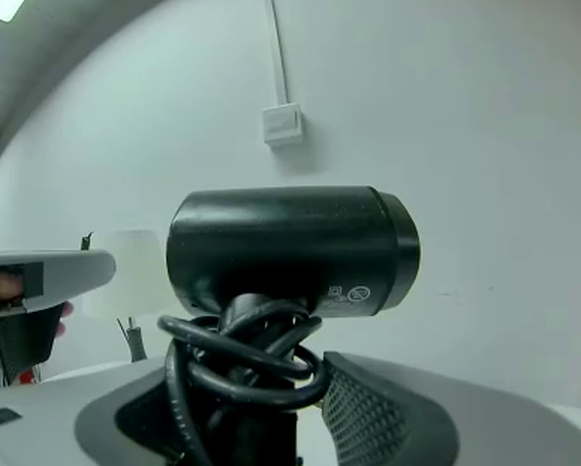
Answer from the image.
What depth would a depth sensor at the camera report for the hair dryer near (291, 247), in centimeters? Approximately 10.2 centimetres
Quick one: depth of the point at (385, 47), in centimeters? Approximately 44.7 centimetres
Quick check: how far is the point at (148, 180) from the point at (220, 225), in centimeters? Approximately 65.4 centimetres
